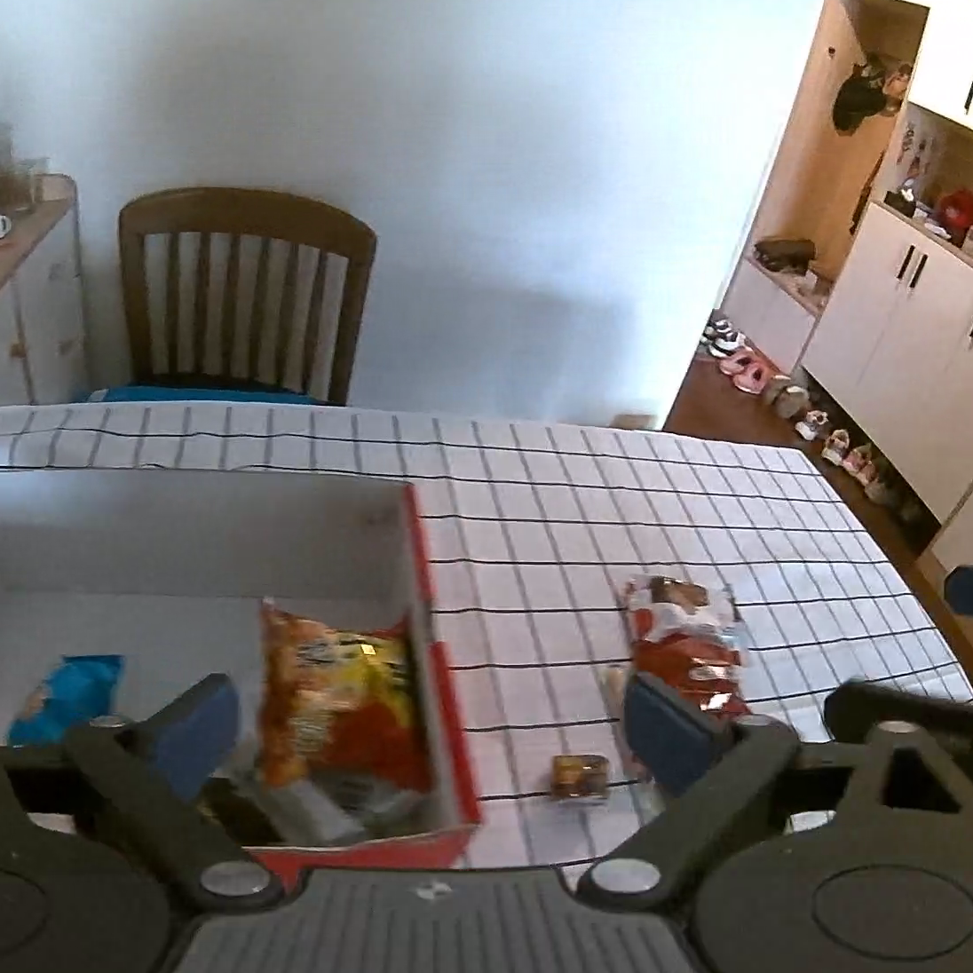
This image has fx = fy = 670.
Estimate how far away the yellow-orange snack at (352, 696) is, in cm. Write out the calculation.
True size ≈ 7.0 cm
Opposite edges: (264, 695), (413, 698)
Size in pixels = √((413 − 264)² + (698 − 695)²) = 149 px
Distance = focal length × true size ÷ size in pixels = 670 × 7.0 ÷ 149 = 31.5 cm
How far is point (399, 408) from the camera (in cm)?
135.1
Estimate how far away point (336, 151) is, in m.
0.959
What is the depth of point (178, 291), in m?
1.051
